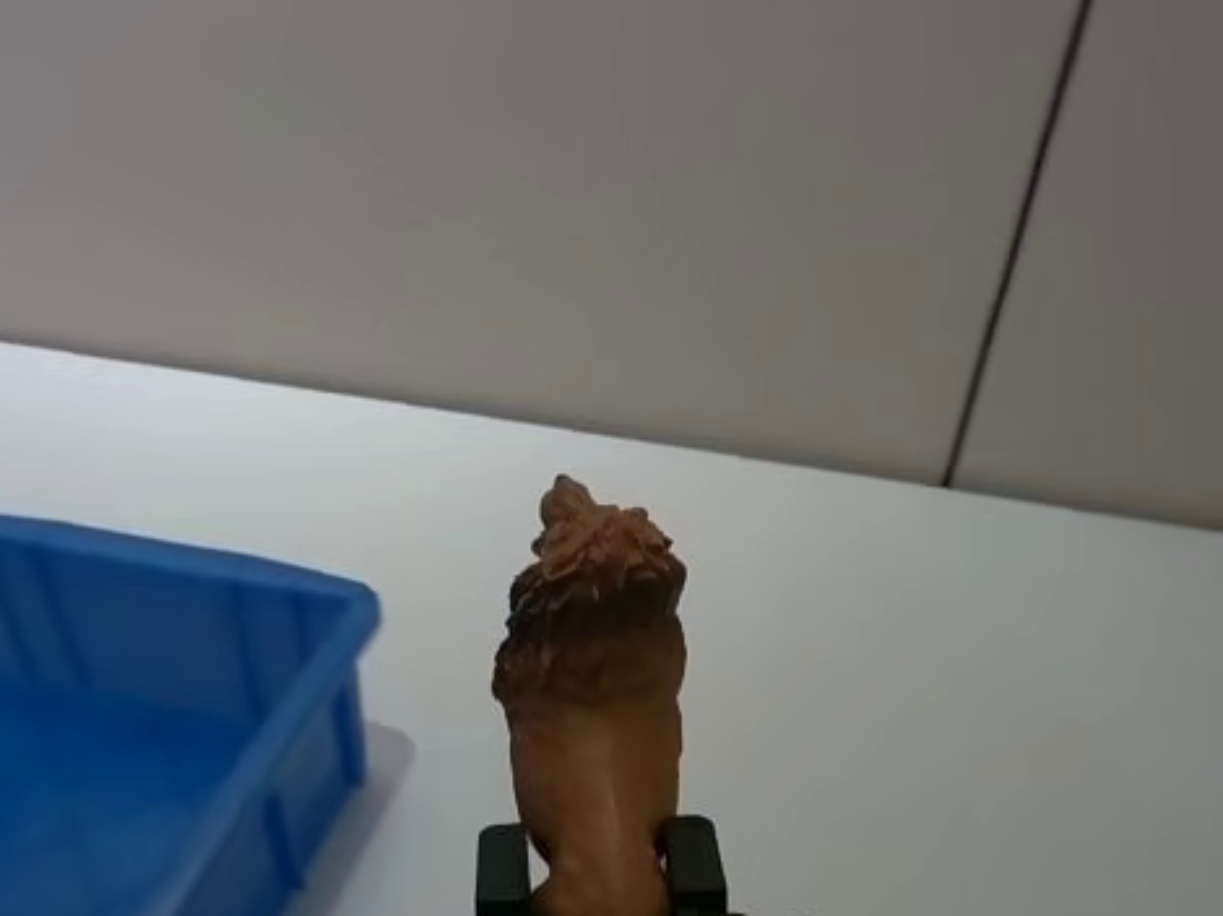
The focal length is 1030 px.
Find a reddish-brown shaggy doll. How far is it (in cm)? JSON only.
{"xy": [597, 711], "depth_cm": 17.0}
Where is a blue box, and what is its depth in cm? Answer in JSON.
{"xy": [79, 576], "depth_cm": 35.0}
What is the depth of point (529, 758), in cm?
17.2
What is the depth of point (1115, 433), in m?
0.494
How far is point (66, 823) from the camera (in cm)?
33.8
